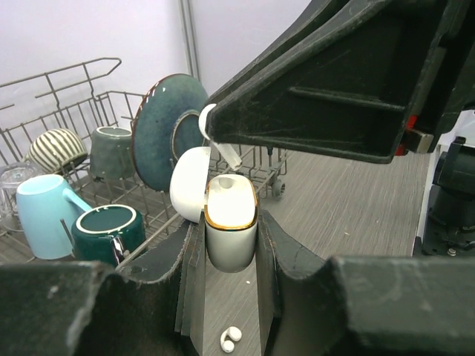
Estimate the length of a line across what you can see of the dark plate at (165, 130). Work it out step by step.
Real span ≈ 19.2 cm
Edges: (163, 190), (173, 75)
Span in pixels = √((173 - 163)² + (190 - 75)²) = 115 px
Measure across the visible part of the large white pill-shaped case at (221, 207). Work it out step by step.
Real span ≈ 5.5 cm
Edges: (184, 153), (253, 254)
Span in pixels = √((253 - 184)² + (254 - 153)²) = 122 px
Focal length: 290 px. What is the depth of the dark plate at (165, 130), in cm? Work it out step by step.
Distance = focal length × real span / span in pixels = 290 × 19.2 / 115 = 48.4 cm
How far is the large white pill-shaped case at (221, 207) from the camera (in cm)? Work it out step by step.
Distance = focal length × real span / span in pixels = 290 × 5.5 / 122 = 13.1 cm
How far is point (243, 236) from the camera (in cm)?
11.5
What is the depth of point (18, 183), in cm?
43.8
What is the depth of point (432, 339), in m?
0.029
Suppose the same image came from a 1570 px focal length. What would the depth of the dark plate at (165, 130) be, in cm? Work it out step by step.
Distance = focal length × real span / span in pixels = 1570 × 19.2 / 115 = 262.1 cm
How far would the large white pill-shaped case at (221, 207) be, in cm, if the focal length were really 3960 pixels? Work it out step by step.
Distance = focal length × real span / span in pixels = 3960 × 5.5 / 122 = 178.5 cm
